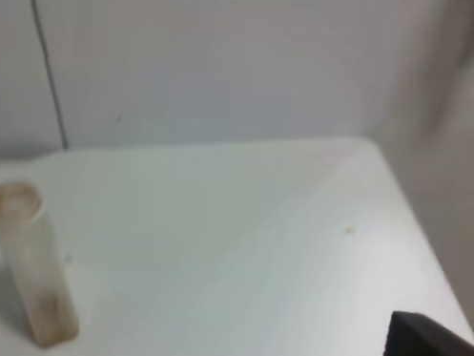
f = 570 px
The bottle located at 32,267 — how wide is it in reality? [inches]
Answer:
It's about 1.5 in across.
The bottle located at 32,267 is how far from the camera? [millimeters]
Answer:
Roughly 439 mm.
